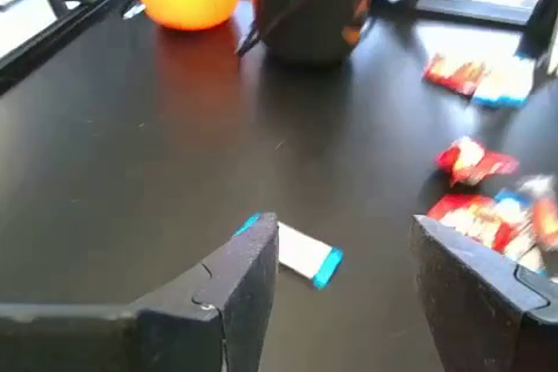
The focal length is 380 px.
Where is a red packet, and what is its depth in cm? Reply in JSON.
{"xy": [470, 163], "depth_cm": 36.5}
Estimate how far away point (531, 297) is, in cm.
6.0
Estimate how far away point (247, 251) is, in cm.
8.1
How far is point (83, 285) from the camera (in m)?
0.32
